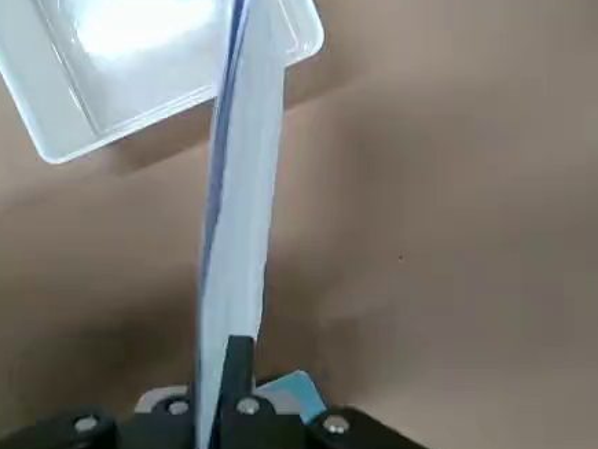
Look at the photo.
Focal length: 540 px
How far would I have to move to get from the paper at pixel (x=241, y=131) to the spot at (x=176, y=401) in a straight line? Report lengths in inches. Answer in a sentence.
Going straight from the paper at pixel (x=241, y=131) to the spot at (x=176, y=401) covers 2.9 inches.
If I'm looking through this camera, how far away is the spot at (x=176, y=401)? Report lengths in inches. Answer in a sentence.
The range from the camera to the spot at (x=176, y=401) is 4.5 inches.
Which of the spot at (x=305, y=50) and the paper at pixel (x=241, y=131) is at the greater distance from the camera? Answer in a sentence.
Out of the spot at (x=305, y=50) and the paper at pixel (x=241, y=131), the one further from the camera is the spot at (x=305, y=50).
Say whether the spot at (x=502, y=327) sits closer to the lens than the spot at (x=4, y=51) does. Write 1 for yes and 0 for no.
0
